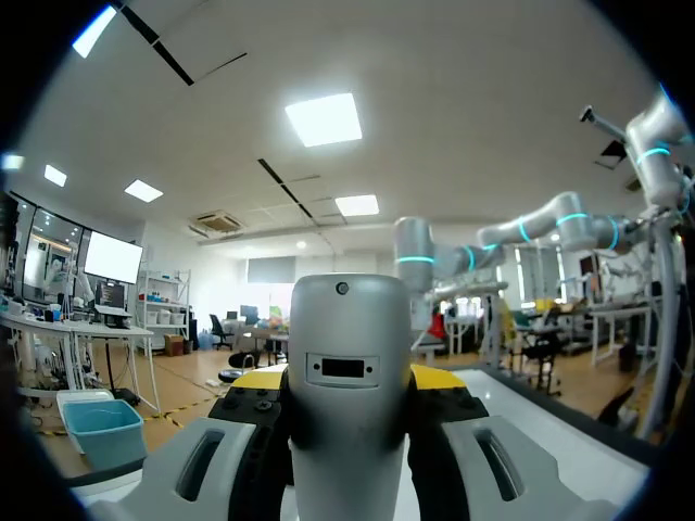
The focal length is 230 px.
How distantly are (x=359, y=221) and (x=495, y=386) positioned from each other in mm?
3825

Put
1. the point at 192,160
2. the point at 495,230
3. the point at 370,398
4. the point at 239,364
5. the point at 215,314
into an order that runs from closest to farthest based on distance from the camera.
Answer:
the point at 370,398, the point at 495,230, the point at 239,364, the point at 192,160, the point at 215,314

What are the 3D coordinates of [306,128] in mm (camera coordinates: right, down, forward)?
(-426, -1288, 1801)

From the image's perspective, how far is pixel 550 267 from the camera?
141.43 inches

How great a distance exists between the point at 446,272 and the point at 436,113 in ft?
6.027

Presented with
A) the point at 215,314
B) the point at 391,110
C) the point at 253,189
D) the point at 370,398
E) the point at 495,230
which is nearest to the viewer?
the point at 370,398

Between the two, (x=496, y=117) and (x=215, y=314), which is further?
(x=215, y=314)

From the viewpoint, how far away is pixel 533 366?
2156 mm

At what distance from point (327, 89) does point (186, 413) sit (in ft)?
9.887

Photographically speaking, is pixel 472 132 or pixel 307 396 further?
pixel 472 132

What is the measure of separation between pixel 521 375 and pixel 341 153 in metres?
3.178

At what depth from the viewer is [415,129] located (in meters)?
1.907

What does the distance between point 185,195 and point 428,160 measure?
3403mm

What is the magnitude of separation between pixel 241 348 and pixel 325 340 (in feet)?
16.764

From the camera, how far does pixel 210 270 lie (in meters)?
4.808

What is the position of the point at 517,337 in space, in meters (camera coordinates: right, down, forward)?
(2.016, 0.838, 2.213)

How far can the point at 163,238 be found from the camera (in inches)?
139.45

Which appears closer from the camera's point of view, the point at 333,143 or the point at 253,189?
the point at 333,143

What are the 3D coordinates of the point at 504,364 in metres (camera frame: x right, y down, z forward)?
(1.695, 1.070, 2.015)

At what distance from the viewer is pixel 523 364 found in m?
2.331

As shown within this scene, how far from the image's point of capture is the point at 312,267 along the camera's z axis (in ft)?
17.301

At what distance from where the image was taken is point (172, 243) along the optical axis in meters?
3.762

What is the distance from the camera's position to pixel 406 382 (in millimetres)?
79
